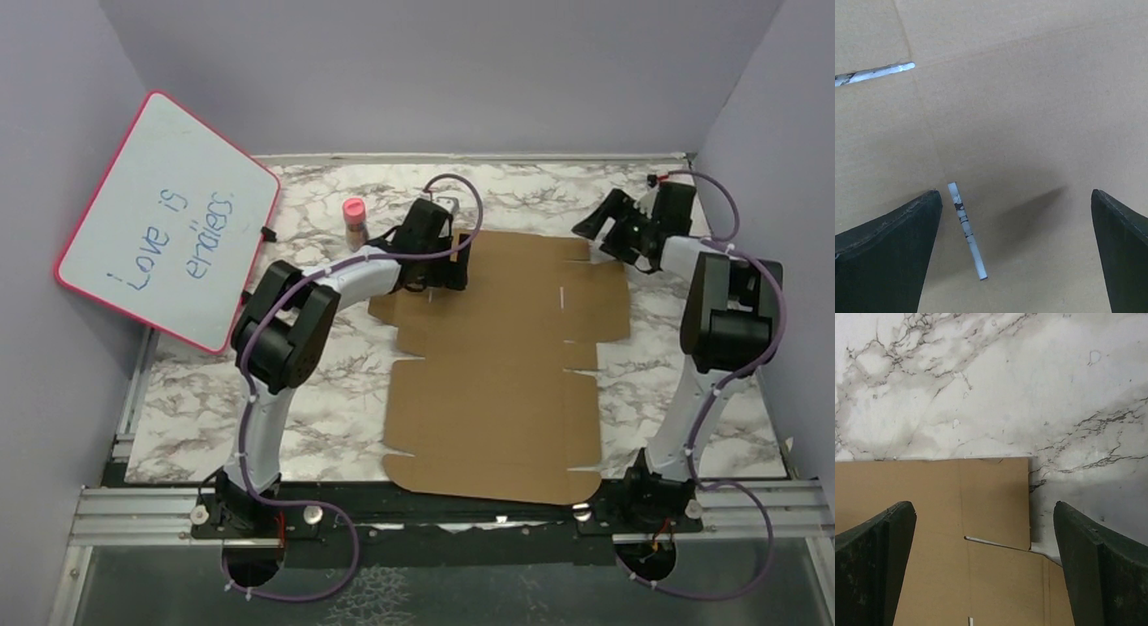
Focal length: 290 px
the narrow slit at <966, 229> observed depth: 16 cm
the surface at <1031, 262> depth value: 17 cm
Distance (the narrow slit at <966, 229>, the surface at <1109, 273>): 8 cm
